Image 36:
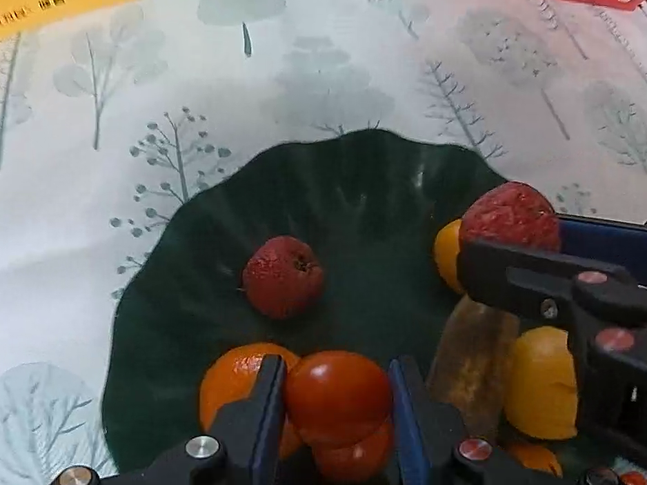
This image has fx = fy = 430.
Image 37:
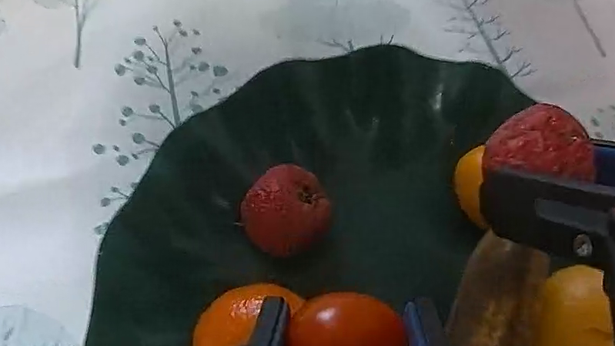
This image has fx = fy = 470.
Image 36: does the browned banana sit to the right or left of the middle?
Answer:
right
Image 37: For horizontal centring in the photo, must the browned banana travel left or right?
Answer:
left
